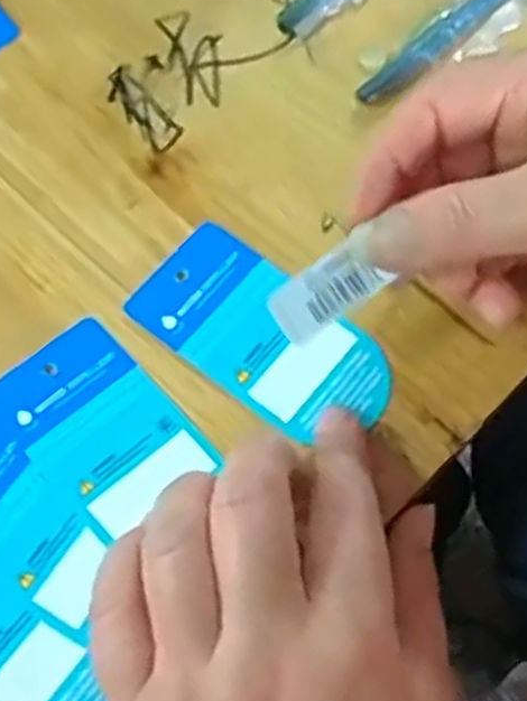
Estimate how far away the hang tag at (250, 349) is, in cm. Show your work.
Endpoints: (162, 264), (377, 422)
Physical size ≈ 9.3 cm
Size in pixels = √((377 − 162)² + (422 − 264)²) = 267 px
Focal length ≈ 850 px
Depth = focal length × physical size / size in pixels = 850 × 9.3 / 267 = 29.6 cm
